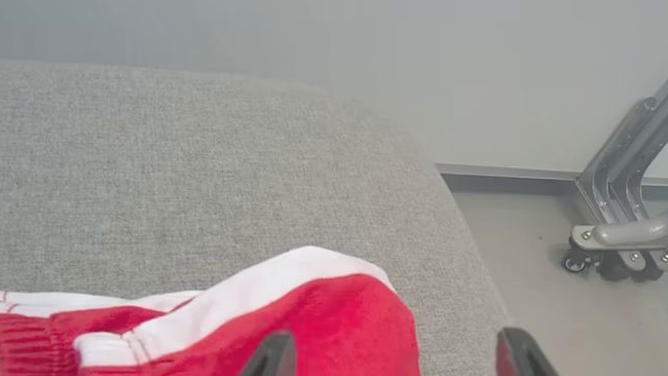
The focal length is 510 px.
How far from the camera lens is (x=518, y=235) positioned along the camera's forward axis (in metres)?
0.822

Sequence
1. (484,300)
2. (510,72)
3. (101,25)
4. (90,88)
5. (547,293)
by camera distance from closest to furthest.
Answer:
(484,300) < (90,88) < (101,25) < (510,72) < (547,293)

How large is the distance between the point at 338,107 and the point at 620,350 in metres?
0.635

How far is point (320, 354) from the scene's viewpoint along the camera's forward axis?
5.24 inches

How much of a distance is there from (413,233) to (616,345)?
0.629m

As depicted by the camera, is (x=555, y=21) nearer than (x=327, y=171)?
No

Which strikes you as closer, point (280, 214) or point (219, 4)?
point (280, 214)

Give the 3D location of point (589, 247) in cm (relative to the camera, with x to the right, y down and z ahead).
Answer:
(40.4, 8.9, 77.3)

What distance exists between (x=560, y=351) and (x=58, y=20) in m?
0.700

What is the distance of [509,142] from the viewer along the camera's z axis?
719mm

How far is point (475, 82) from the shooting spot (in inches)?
25.30

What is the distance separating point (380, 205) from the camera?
0.855 feet

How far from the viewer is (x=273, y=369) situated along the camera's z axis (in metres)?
0.090

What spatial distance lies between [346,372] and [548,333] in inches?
25.96

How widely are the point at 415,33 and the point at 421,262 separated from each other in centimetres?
40.2

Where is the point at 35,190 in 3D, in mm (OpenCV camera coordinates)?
(-119, 2, 220)

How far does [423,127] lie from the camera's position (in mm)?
681

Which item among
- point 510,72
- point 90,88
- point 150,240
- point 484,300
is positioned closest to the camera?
point 150,240

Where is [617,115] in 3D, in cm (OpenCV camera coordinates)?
(39.6, -10.4, 71.3)

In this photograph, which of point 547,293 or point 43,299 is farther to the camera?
point 547,293

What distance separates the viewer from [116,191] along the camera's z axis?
227 mm

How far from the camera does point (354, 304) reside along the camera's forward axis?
0.151 meters

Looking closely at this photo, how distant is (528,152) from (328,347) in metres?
0.675
